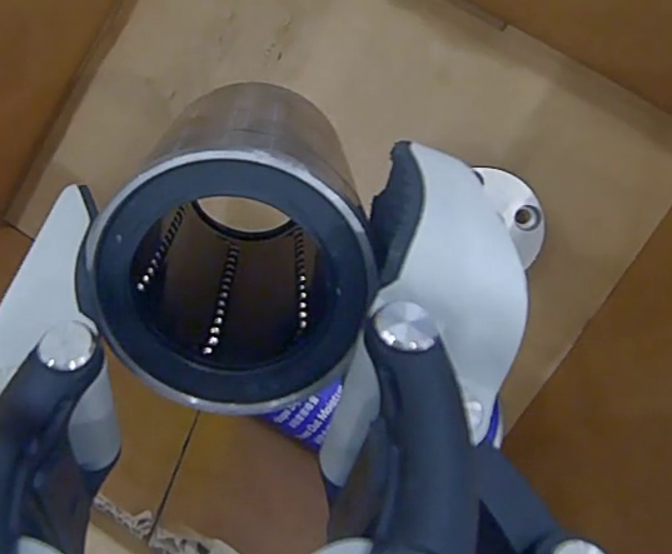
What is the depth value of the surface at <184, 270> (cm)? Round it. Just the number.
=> 12
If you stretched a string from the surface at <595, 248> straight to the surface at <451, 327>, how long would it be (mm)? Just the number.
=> 249
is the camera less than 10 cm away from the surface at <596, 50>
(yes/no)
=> No
